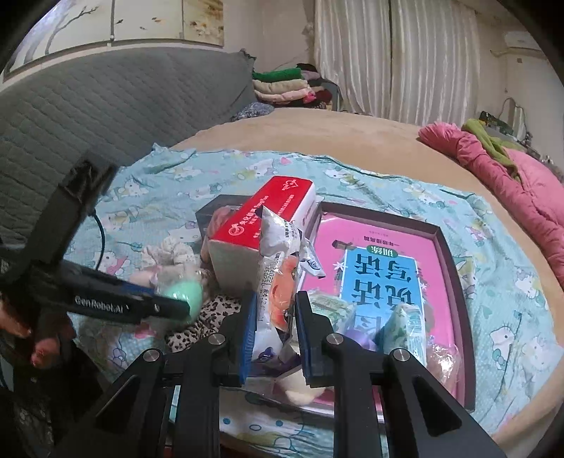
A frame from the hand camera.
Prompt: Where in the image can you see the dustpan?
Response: I can't spot any dustpan.

Prompt: Can the camera see the white packet right now? Answer yes or no.
Response: Yes

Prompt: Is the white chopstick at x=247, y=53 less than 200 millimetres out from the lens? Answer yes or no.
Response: I can't find the white chopstick in this picture.

Prompt: How far into the scene is the spot at x=172, y=232, counting from the camera?
Response: 373 millimetres

